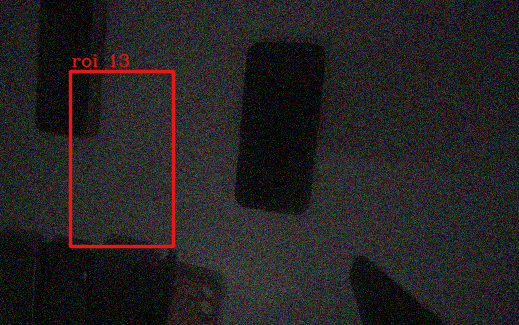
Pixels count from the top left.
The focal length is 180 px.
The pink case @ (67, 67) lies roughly 11.2 inches from the fingertips.
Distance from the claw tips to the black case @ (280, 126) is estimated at 4.7 inches.
